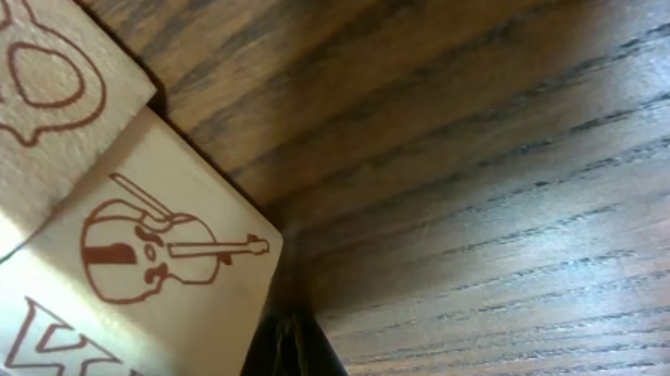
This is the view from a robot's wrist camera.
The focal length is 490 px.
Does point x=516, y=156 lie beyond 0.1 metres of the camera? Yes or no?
no
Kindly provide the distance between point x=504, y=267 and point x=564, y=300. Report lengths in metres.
0.012 metres
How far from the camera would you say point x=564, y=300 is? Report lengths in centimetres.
8.4 centimetres
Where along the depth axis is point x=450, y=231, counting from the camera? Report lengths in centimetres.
7.7 centimetres
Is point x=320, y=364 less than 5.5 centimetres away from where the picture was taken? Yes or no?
no
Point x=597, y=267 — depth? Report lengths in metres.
0.078 metres
